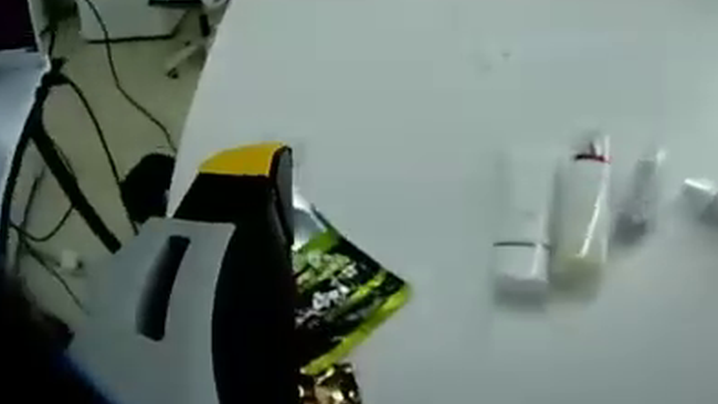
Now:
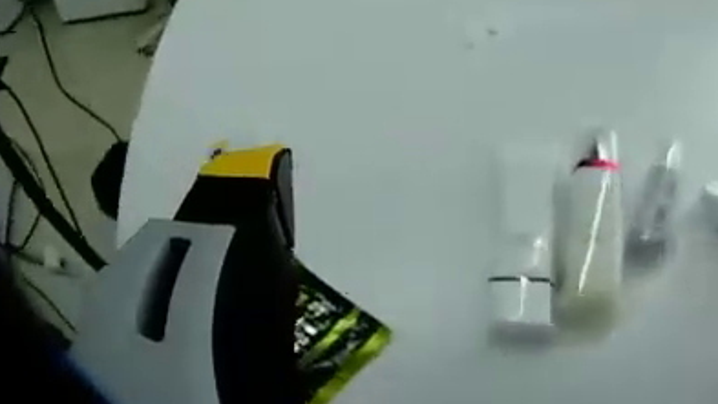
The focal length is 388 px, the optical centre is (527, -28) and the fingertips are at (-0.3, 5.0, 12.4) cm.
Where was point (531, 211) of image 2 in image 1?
[533, 195]
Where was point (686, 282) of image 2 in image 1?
[669, 257]
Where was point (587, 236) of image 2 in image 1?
[581, 215]
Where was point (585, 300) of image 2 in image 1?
[579, 265]
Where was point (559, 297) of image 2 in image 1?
[554, 260]
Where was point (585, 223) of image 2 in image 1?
[579, 204]
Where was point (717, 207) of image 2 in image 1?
[699, 197]
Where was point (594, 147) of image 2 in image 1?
[590, 145]
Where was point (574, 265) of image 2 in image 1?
[567, 236]
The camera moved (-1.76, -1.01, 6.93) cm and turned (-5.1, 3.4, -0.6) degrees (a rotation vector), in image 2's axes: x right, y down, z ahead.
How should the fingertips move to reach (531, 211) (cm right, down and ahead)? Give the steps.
In image 1: (533, 195)
Lens distortion: significant, but it mostly cancels in the depth
With the camera's turn undone = (533, 195) rotated by (5.1, -3.4, 0.6) degrees = (508, 151)
Disparity in y = 151 - 211 = -60 px
Pixels from centre = 151 - (-28) = 179 px
Depth = (focal length · move down - pixels from centre · move ahead) / disparity = (388 · (-1.01) - 179 · 6.93) / (-60) = (-391.88 - 1240.47) / (-60) = -1632.35 / (-60) = 27.2 cm
Right of the camera ≈ 0.3 cm
Down from the camera ≈ 19.4 cm
From the fingertips = (right, down, depth) - fingertips = (0.3, 19.4, 27.2) - (-0.3, 5.0, 12.4) = (0.6, 14.4, 14.8) cm
Would the fingertips close on that exact spot? no
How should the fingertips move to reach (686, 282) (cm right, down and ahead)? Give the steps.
In image 1: (669, 257)
Lens distortion: too large to triangulate
Depth ≈ 19.9 cm
Right of the camera ≈ 11.7 cm
Down from the camera ≈ 22.8 cm
From the fingertips = (right, down, depth) - fingertips = (11.7, 22.8, 19.9) - (-0.3, 5.0, 12.4) = (12.0, 17.8, 7.5) cm
Would the fingertips close on that exact spot? no
